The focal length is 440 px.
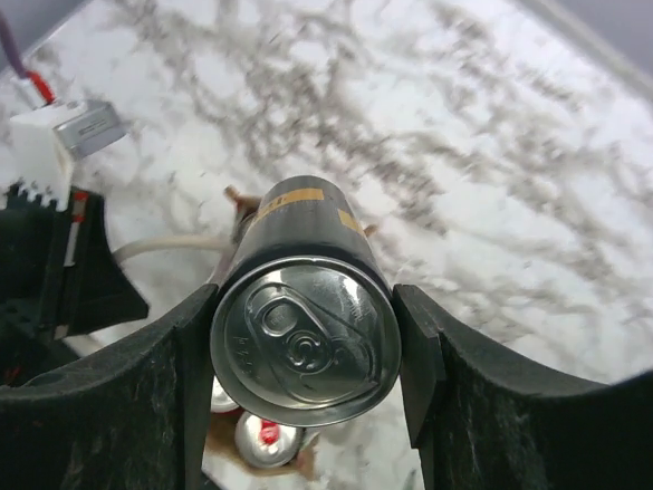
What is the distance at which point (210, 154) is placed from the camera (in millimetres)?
537

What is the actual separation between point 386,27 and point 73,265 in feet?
1.601

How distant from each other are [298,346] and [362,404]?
0.219ft

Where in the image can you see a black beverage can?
(305, 347)

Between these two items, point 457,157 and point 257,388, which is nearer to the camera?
point 257,388

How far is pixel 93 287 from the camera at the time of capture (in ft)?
1.039

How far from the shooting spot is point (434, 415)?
3.3cm

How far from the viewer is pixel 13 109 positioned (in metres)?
0.539

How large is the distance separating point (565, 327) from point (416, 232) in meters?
0.208

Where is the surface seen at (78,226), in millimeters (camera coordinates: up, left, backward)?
(12, 161, -284)

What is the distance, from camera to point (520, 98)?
568mm

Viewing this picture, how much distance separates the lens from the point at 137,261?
51.0 centimetres

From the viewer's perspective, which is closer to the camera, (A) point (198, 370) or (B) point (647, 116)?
(A) point (198, 370)

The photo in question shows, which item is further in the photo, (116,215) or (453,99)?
(453,99)

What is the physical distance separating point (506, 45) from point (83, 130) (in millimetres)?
539

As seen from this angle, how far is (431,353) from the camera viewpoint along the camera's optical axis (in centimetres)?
10.3

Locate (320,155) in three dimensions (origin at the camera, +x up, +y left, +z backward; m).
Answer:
(0.110, 0.007, -0.542)

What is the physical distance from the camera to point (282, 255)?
126mm
